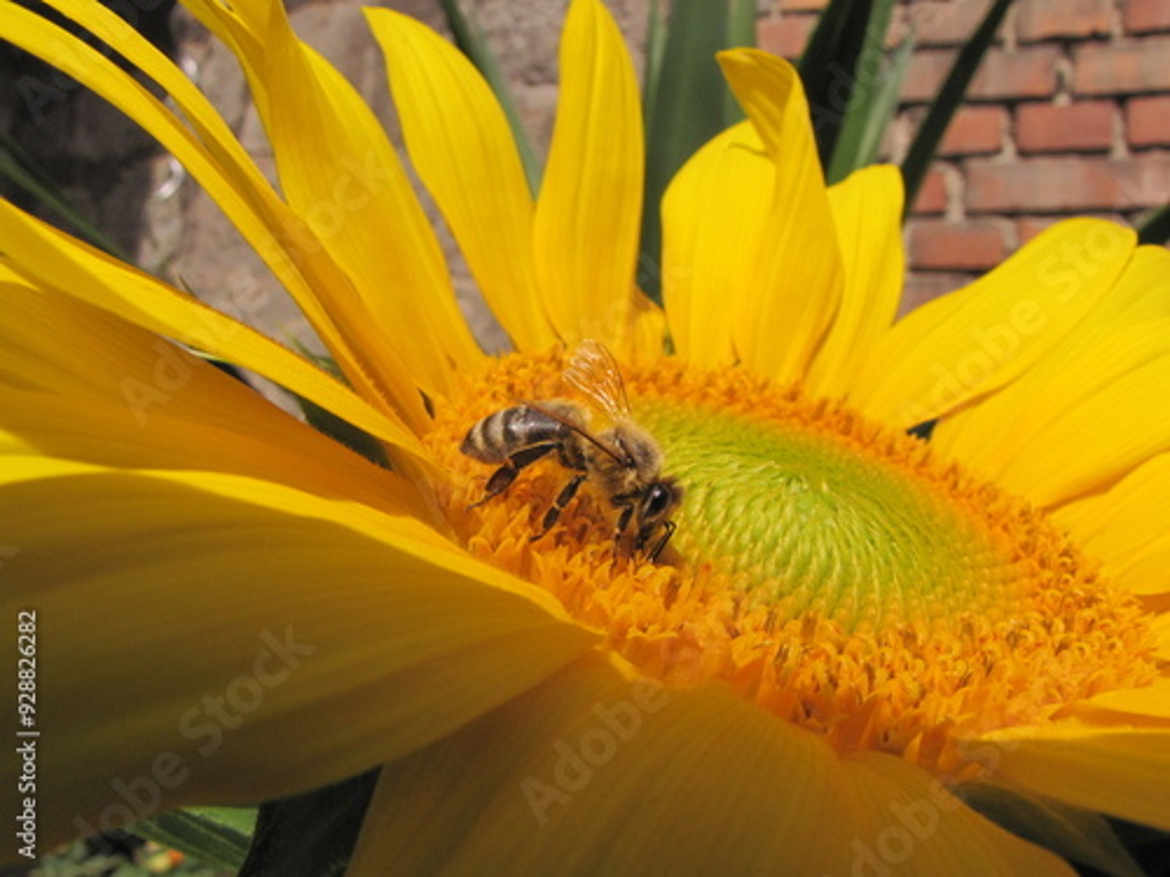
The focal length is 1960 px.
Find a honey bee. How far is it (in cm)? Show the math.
Pixel: (586, 450)
Endpoints: (511, 408), (677, 506)
Span in the image = sqrt((677 - 511)^2 + (506 - 408)^2) = 193 px
True span ≈ 1.1 cm
Distance from the camera = focal length * true span / span in the image = 1960 * 1.1 / 193 = 11.2 cm
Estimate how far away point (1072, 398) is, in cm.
12.9
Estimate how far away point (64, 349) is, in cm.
9.0
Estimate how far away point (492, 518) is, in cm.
11.0
